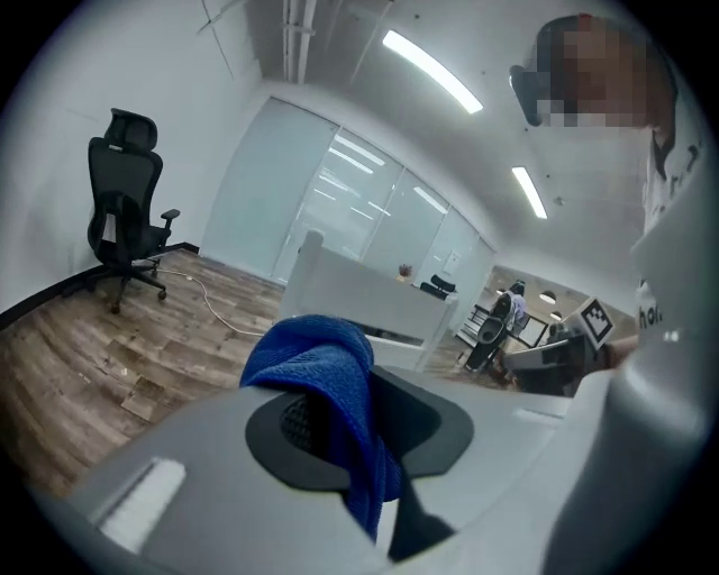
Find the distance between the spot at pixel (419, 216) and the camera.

2.62 m

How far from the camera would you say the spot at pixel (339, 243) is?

2.39 m

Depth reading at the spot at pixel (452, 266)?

3.16 m

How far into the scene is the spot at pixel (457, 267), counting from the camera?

3.22 m

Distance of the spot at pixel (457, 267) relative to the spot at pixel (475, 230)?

0.91 m

